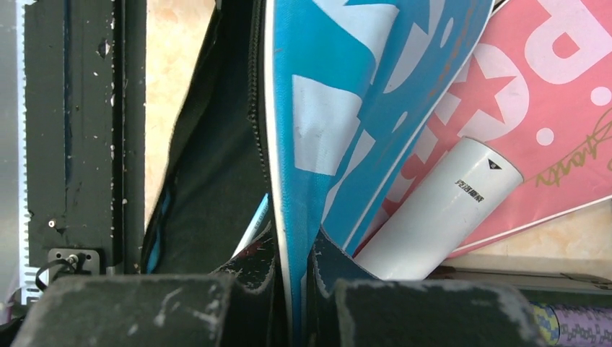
Report the depth value at the spot at [179, 311].
Answer: 31 mm
How far off is the spot at [512, 19] from whoever took this picture?
Answer: 313 mm
Which object, the spot at [331, 171] or the spot at [97, 169], has more distance to the camera?
Answer: the spot at [97, 169]
For this image, determine the depth of the spot at [561, 36].
Answer: 308 mm
